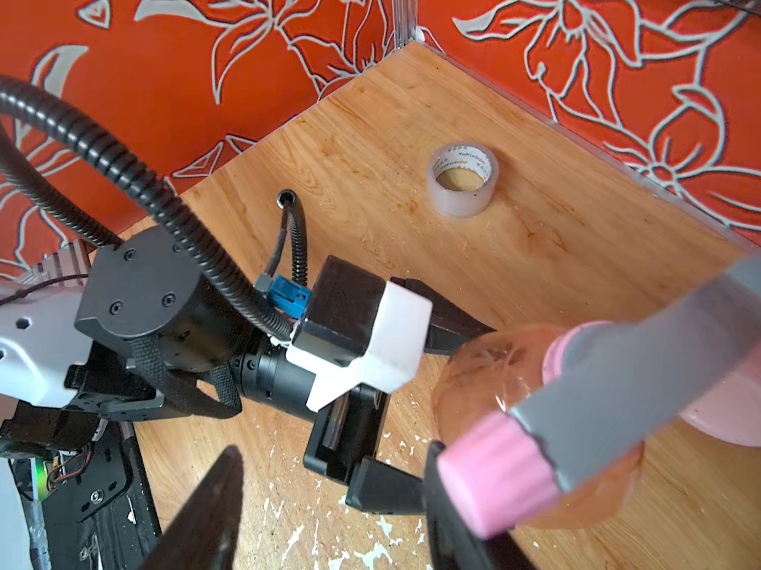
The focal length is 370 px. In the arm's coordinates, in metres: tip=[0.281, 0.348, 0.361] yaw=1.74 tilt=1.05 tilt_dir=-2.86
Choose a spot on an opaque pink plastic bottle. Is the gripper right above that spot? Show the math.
Opaque pink plastic bottle: pixel (745, 406)
Where the gripper would land: (376, 485)
Gap right in the image ≈ 0.288 m
Gap up in the image ≈ 0.058 m
Image right, in the arm's axes = (cos(yaw), sin(yaw)) = (cos(1.74), sin(1.74)) = (-0.168, 0.986)
Image up, in the arm's axes = (-sin(yaw), cos(yaw)) = (-0.986, -0.168)
Move = gap right × image right + gap up × image up = 0.288 × (-0.168, 0.986) + 0.058 × (-0.986, -0.168) = (-0.106, 0.274) m
Target = tip + move = (0.281, 0.348) + (-0.106, 0.274) = (0.175, 0.622) m
Distance to move = √((-0.106)² + 0.274²) = 0.294 m
Lined up (within 0.02 m)? 0.294 ≥ 0.02, so no
